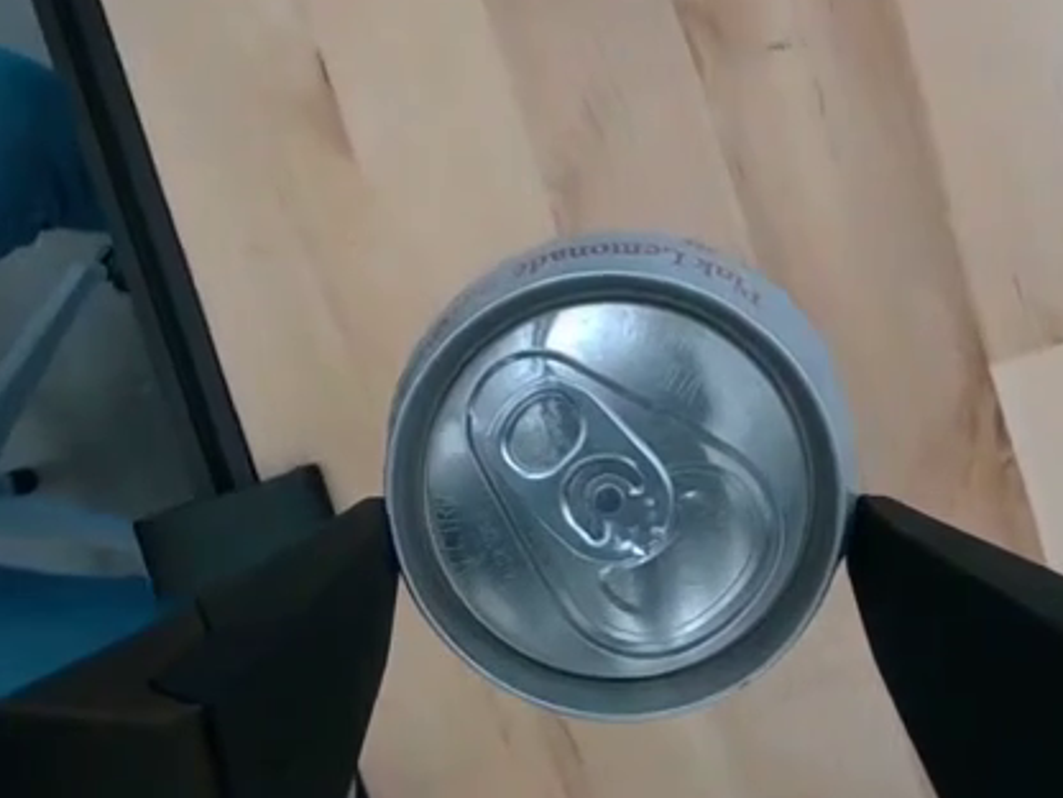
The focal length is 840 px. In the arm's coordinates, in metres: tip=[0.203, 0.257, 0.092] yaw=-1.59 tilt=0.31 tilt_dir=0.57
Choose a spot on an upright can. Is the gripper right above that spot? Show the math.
Upright can: at (617, 489)
Spot straight below the gripper: (635, 528)
Gap right in the image ~ -0.001 m
Gap up in the image ~ 0.008 m
Image right, in the arm's axes = (cos(yaw), sin(yaw)) = (cos(-1.59), sin(-1.59)) = (-0.019, -1.000)
Image up, in the arm's axes = (-sin(yaw), cos(yaw)) = (1.000, -0.019)
Move = gap right * image right + gap up * image up = -0.001 * (-0.019, -1.000) + 0.008 * (1.000, -0.019) = (0.008, 0.001) m
Target = tip + move = (0.203, 0.257) + (0.008, 0.001) = (0.211, 0.258) m
Length of the move = sqrt(0.008**2 + 0.001**2) = 0.008 m
Lined up (within 0.02 m)? 0.008 < 0.02, so yes
